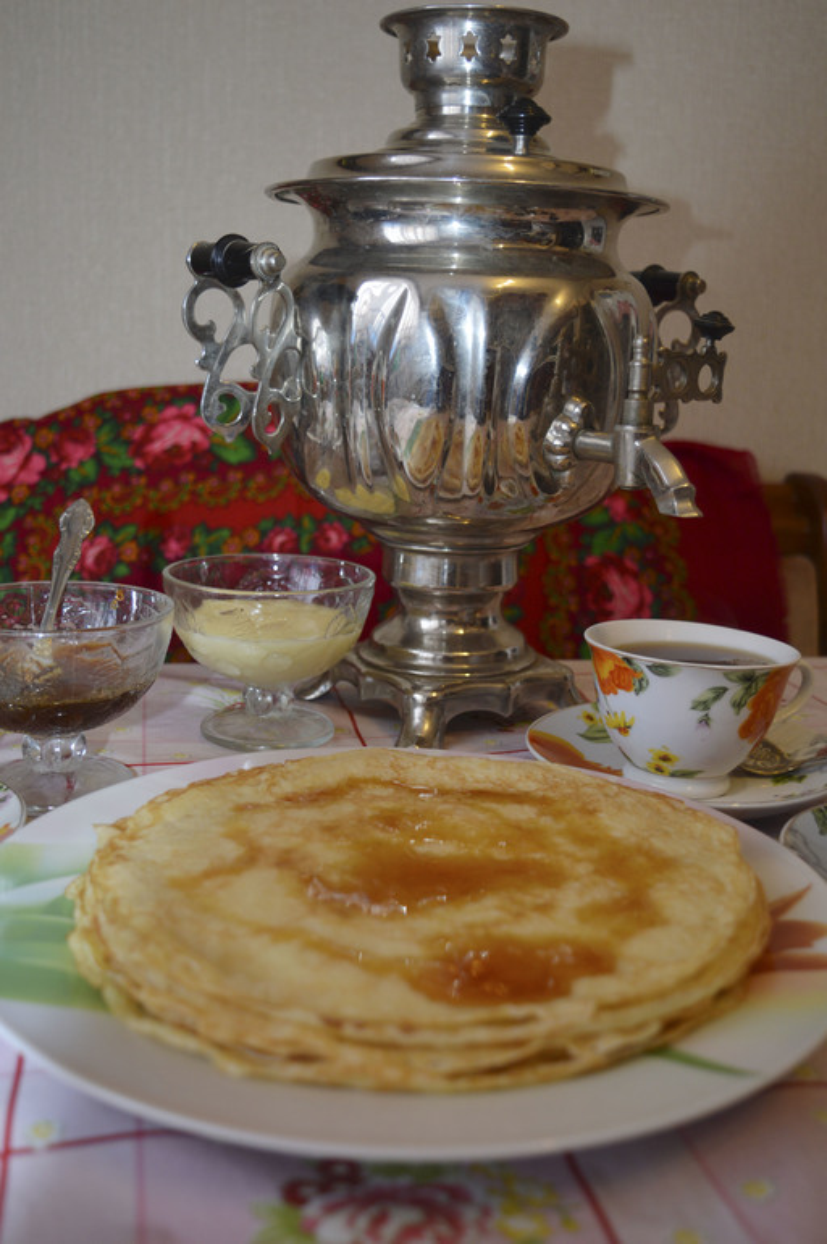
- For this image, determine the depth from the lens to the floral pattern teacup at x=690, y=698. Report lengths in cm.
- About 73.1 centimetres from the camera.
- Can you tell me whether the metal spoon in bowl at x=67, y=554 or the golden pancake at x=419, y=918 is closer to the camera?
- The golden pancake, I think.
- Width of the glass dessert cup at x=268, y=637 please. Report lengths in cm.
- I'd put it at 9.2 centimetres.
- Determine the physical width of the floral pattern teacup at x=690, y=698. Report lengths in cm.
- 8.7 centimetres
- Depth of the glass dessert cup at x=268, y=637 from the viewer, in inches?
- Roughly 32.3 inches from the viewpoint.
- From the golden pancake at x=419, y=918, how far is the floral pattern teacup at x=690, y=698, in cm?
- roughly 20.5 centimetres
